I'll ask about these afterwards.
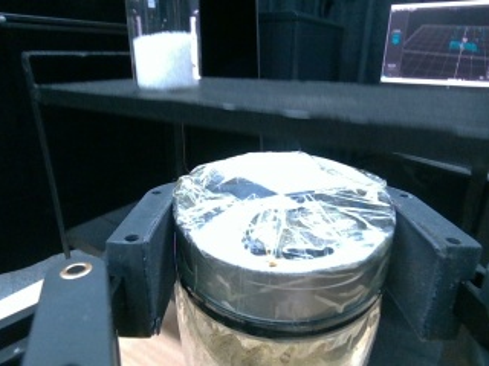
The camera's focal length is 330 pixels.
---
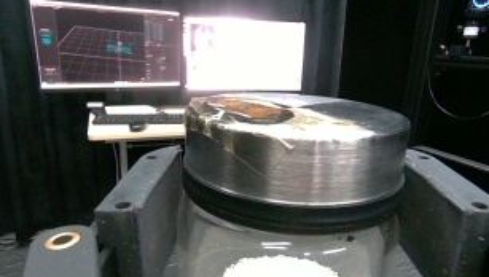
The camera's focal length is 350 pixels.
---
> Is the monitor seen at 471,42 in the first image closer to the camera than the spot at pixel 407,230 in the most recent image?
no
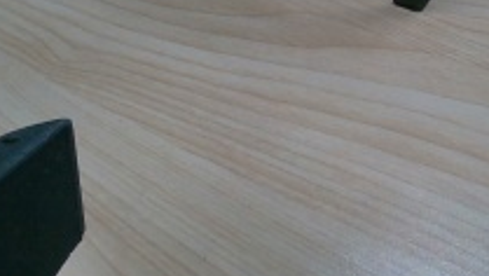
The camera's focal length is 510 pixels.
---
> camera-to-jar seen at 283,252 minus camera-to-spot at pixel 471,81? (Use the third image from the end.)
-156.8 cm
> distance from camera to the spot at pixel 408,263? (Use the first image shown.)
8.3 cm
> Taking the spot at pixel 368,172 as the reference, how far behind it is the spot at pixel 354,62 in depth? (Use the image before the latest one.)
146.1 cm
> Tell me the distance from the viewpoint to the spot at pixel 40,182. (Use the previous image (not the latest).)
193.3 cm
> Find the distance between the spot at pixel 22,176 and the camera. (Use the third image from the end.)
109.6 cm
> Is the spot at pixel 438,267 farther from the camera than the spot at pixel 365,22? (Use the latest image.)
no
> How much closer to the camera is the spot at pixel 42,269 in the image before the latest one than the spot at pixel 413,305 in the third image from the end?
2.2 cm
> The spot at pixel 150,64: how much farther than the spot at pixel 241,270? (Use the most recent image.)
6.3 cm
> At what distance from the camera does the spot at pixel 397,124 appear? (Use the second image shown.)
8.1 cm
